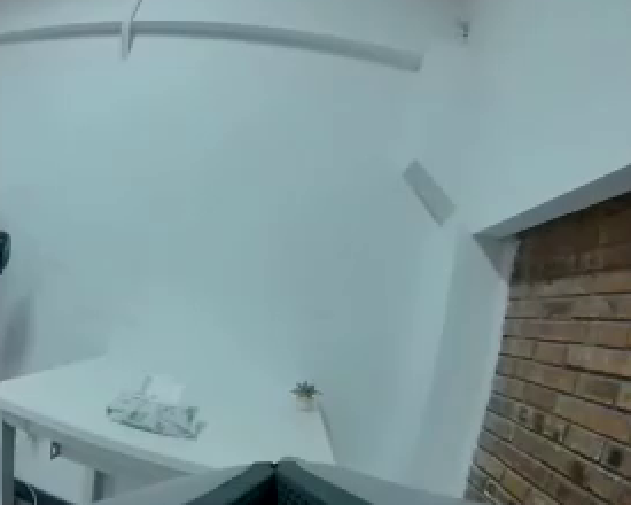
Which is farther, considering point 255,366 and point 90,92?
point 90,92

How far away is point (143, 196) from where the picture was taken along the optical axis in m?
1.170

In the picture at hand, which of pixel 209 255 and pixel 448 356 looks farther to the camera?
pixel 209 255

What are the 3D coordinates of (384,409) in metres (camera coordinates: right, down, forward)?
(0.247, 0.532, 1.115)

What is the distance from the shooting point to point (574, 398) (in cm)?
66.4

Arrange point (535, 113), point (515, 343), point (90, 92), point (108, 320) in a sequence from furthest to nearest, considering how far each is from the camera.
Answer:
point (90, 92)
point (108, 320)
point (515, 343)
point (535, 113)

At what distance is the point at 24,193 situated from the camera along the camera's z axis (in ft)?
3.712

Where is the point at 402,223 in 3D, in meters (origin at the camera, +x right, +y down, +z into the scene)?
(0.308, -0.103, 1.231)

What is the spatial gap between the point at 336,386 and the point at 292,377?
0.151 metres

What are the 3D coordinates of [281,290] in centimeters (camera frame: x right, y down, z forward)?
(-11.4, 12.7, 115.6)

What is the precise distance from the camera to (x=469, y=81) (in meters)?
1.198

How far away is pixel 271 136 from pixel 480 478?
4.321ft

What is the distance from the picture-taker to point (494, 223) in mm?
969

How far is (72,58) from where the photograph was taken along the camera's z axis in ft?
4.093

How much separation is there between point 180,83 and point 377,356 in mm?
1270

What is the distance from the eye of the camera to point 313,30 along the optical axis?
4.182ft

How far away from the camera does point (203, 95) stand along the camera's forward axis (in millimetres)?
1254

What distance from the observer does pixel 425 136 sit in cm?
117.8

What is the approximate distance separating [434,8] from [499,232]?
103.7 cm

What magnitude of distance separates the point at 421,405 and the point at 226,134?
114.8cm

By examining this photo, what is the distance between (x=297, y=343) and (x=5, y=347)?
1174 mm

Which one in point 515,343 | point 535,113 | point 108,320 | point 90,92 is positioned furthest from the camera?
point 90,92

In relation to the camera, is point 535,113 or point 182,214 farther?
point 182,214
